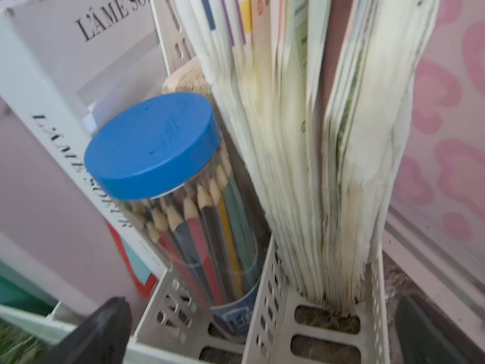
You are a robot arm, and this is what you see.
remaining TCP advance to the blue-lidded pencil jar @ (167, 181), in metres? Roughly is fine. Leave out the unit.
0.04
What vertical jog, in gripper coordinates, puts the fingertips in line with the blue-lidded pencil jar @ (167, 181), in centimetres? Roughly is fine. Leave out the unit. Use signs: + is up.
2
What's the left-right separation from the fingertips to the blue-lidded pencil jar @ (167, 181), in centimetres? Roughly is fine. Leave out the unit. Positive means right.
-4
